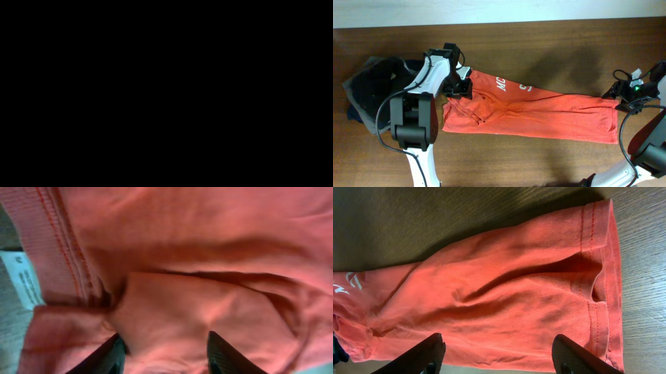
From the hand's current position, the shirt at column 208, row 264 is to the right.
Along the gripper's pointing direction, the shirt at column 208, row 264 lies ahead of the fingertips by 2.3 centimetres.
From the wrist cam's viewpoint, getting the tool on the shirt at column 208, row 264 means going up.
